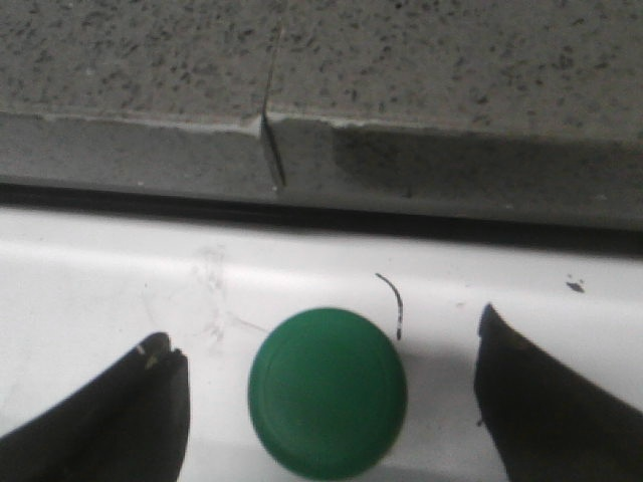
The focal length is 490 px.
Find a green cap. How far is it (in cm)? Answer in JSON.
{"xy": [329, 393], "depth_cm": 11.8}
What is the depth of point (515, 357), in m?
0.094
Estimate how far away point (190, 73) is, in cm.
13.2
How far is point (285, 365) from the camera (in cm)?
12.1
